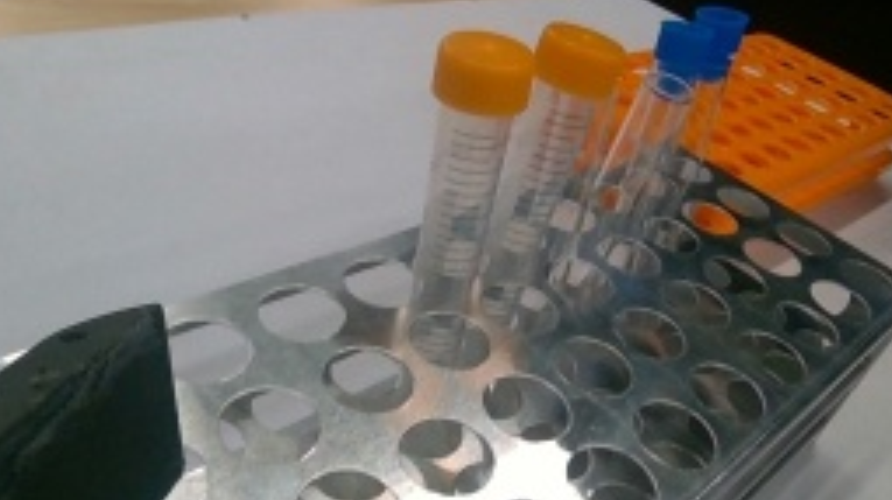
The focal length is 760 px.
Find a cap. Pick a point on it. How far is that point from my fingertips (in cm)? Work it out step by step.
Where the fingertips would meet: pixel (537, 361), depth ≈ 11.2 cm
Cap: pixel (487, 64), depth ≈ 15.4 cm
Ahead = object depth − fingertip depth = 15.4 − 11.2 = 4.2 cm
Right of the fingertips ≈ -0.6 cm
Down from the fingertips ≈ -5.8 cm
Total distance = √(ahead² + right² + down²) = √(4.2² + (-0.6)² + (-5.8)²) = 7.2 cm
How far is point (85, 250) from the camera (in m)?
0.271
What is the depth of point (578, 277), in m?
0.200
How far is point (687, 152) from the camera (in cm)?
26.4
